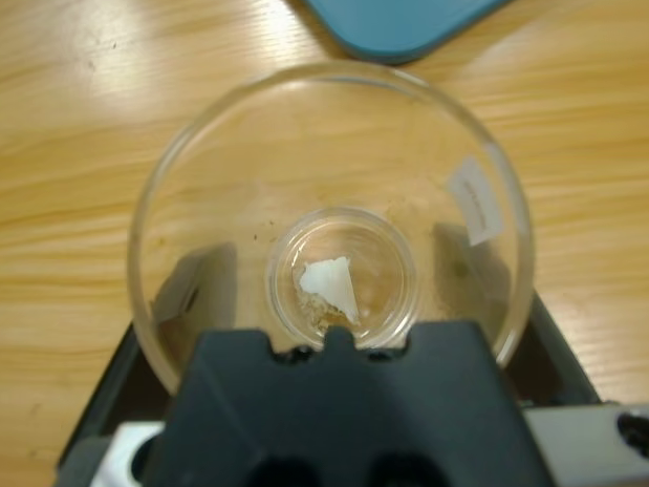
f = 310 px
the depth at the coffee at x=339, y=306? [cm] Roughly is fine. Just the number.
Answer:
14
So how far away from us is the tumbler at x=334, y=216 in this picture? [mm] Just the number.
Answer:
145
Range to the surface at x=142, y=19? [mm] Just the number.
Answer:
194
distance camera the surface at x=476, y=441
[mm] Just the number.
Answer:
40
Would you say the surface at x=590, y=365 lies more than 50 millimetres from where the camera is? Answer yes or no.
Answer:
yes
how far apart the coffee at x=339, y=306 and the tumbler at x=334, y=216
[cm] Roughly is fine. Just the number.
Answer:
4
